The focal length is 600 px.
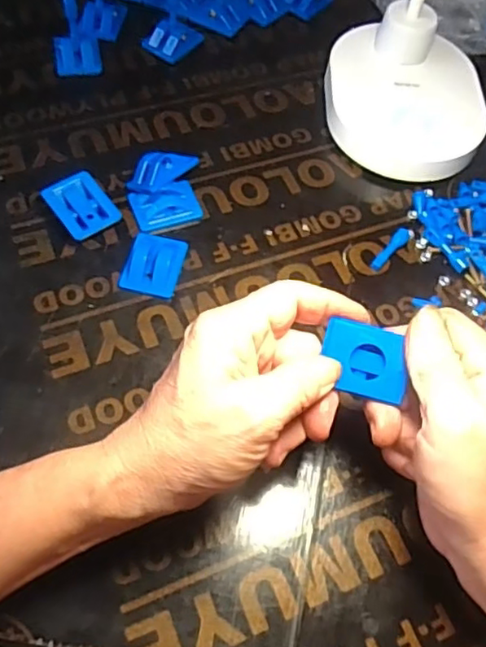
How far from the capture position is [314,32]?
20.89 inches

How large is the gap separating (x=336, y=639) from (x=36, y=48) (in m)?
0.476

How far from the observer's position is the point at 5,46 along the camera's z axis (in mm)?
486

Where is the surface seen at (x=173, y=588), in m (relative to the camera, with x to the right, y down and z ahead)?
(-0.034, 0.129, 0.297)

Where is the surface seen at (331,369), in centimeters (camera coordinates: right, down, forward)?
(4.2, 2.2, 28.8)

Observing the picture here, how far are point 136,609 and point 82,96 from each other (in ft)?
1.193

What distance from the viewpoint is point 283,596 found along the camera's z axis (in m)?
0.300

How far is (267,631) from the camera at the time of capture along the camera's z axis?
0.957ft

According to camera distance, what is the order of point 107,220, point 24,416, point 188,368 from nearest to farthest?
point 188,368
point 24,416
point 107,220

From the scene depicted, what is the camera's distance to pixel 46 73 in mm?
475

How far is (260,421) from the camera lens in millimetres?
248

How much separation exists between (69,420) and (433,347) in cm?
19.7

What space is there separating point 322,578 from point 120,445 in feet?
0.424

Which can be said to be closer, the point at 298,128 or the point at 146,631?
the point at 146,631

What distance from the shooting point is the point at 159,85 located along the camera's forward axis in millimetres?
479

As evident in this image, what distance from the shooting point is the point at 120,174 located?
0.429 meters

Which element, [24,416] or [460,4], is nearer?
[24,416]

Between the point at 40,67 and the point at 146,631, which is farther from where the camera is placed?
the point at 40,67

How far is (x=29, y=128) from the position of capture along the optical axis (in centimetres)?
44.1

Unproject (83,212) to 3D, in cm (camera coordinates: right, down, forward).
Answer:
(-10.4, -7.3, 39.3)

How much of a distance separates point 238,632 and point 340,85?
0.376 m

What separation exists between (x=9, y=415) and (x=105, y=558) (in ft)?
0.312

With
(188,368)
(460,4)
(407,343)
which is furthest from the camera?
(460,4)
